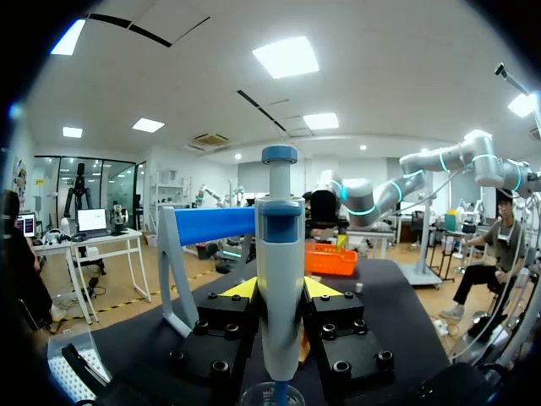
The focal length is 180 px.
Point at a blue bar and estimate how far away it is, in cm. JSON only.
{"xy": [198, 224], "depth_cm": 32.1}
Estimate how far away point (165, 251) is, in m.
0.265
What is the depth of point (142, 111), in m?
2.062
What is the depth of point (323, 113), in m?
2.807
